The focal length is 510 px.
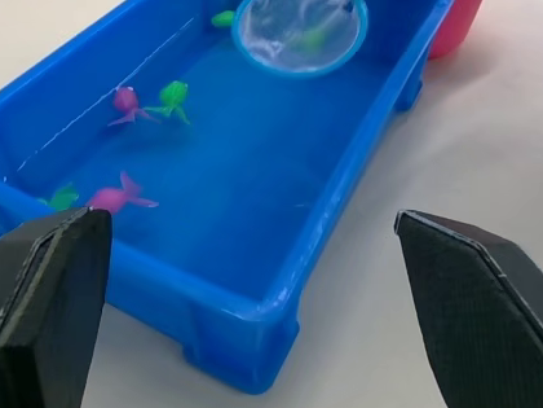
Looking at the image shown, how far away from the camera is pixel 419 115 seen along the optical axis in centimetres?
38.8

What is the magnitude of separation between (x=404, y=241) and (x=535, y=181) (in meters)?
0.294

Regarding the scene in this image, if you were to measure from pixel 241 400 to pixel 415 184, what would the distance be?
182 millimetres

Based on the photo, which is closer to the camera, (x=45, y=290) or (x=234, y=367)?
(x=45, y=290)

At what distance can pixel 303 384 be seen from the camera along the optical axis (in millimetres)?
242

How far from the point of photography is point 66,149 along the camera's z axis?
1.007ft

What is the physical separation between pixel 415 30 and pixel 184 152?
188mm

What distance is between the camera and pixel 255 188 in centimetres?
30.6

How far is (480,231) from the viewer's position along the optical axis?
0.082 metres

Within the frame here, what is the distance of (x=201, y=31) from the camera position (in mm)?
409

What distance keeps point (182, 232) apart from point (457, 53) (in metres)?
0.305

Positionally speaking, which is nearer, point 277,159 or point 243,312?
point 243,312

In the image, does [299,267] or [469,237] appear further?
[299,267]

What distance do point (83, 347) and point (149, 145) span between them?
263mm

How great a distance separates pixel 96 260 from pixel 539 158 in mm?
358

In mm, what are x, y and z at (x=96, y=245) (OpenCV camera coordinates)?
(-30, 7, 85)

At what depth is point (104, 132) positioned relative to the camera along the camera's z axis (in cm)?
32.9

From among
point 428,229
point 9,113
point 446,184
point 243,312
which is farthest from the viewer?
point 446,184

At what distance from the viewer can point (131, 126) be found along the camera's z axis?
13.36 inches

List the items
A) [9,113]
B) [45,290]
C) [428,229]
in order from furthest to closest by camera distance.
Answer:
[9,113]
[428,229]
[45,290]

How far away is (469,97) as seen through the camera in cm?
40.8

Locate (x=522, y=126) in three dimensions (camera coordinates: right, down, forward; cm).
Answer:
(18.8, -5.8, 38.9)

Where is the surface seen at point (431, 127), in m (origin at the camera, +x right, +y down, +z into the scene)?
(0.117, -0.056, 0.380)
